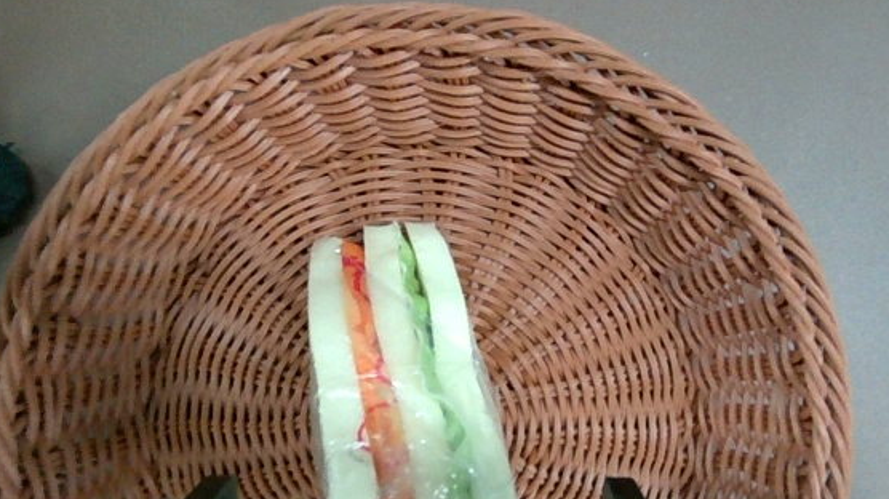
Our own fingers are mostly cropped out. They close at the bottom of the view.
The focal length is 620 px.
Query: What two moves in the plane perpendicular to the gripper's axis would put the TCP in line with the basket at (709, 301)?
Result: Right 0.102 meters; up 0.037 meters.
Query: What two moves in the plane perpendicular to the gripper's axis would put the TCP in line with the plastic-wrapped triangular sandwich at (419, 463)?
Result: Left 0.002 meters; up 0.007 meters.
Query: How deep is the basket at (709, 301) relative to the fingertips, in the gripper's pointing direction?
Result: About 0.075 meters.
